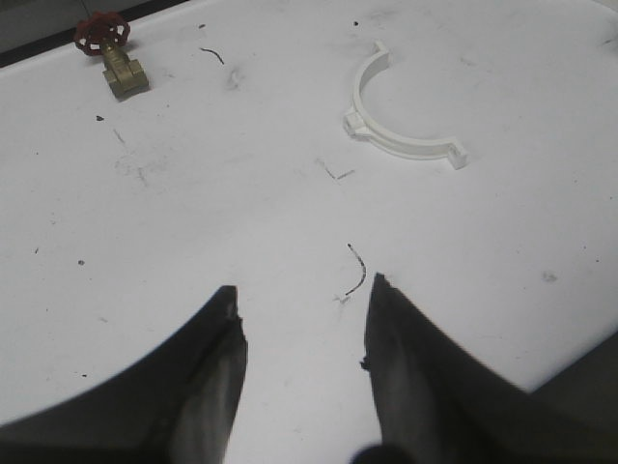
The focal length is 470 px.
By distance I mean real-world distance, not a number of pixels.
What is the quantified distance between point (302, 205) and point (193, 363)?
0.304 metres

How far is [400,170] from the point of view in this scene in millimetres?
399

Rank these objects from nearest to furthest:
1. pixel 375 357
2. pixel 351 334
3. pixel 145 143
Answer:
pixel 375 357
pixel 351 334
pixel 145 143

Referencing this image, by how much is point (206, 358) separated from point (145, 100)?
1.330 ft

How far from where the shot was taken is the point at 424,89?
0.446m

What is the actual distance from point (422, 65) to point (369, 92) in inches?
2.50

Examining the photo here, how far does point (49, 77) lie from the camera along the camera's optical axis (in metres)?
0.460

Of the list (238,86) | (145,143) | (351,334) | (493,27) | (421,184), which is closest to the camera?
(351,334)

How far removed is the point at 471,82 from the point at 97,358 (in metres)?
0.390

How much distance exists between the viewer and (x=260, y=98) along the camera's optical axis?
44.4 centimetres

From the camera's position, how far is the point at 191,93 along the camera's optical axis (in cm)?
44.8

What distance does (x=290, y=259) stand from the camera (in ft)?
1.178

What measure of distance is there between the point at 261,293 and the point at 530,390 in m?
0.190

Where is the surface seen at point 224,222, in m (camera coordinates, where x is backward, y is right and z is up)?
(-0.376, -0.068, -0.010)

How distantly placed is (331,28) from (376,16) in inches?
1.97

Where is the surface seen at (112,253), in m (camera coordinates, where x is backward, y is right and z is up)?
(-0.364, -0.151, -0.033)

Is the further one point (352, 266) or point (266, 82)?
point (266, 82)

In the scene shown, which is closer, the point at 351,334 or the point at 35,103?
the point at 351,334

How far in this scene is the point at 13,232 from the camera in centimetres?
37.5

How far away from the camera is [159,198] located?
389mm

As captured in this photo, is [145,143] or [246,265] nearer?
[246,265]

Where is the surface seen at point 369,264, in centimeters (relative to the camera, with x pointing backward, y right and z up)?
(-35.5, 4.5, -4.0)

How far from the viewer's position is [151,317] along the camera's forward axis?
0.338 meters
